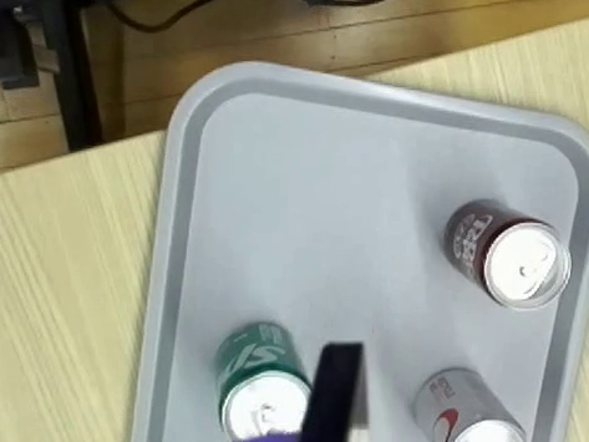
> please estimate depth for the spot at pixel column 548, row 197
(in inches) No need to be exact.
I'd say 25 inches.
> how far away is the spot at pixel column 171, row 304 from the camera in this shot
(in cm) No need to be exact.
Close to 62 centimetres.
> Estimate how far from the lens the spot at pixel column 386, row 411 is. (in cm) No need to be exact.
It's 64 centimetres away.
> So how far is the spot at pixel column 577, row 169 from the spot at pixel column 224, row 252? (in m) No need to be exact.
Straight line: 0.25 metres.
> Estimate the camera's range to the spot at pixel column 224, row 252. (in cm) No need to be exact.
Roughly 62 centimetres from the viewpoint.
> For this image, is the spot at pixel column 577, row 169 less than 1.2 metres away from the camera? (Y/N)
Y
